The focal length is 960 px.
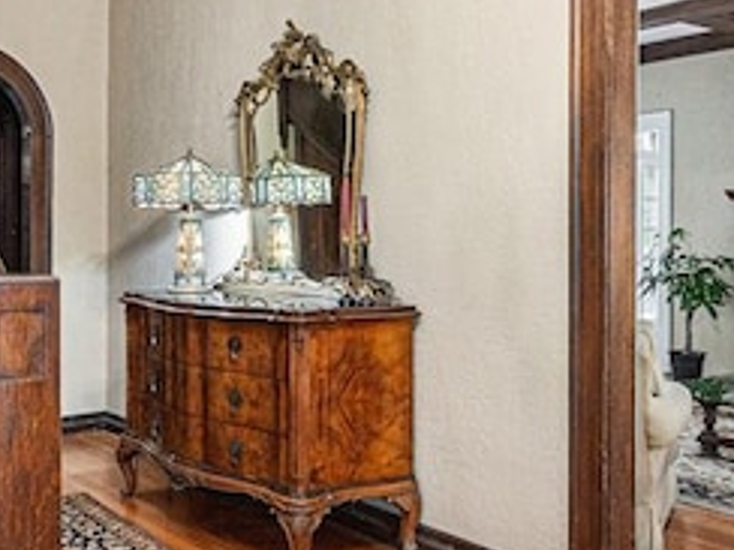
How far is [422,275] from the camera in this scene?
12.3 ft

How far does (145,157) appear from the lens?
18.5 ft

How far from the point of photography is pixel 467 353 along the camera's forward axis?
140 inches

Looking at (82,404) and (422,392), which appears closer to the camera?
(422,392)

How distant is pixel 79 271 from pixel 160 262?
28.7 inches

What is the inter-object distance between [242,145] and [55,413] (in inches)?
110

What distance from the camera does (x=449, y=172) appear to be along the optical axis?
3.62 meters

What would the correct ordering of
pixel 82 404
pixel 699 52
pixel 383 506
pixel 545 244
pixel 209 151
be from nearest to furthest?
pixel 545 244
pixel 383 506
pixel 209 151
pixel 82 404
pixel 699 52

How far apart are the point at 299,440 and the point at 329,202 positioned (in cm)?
116

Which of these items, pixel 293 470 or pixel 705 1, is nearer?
pixel 293 470

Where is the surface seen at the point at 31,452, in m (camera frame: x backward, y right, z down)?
(-2.11, -0.75, 0.39)

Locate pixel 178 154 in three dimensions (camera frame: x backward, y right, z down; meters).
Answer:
(-5.32, -1.07, -0.68)

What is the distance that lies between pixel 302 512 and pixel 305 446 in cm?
23

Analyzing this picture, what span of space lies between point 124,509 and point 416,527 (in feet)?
4.35

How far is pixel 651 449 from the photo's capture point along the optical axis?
3790mm

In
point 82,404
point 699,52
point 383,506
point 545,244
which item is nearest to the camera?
point 545,244

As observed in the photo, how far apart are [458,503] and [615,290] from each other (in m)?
1.05

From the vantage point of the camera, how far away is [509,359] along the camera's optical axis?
11.1 ft

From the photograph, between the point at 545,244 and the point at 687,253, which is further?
the point at 687,253

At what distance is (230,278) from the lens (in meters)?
4.16

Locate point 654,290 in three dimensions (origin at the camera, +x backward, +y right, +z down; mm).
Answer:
(-8242, 2364, 110)

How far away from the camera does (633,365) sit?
3.14m

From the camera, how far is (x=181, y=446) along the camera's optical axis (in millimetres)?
3972
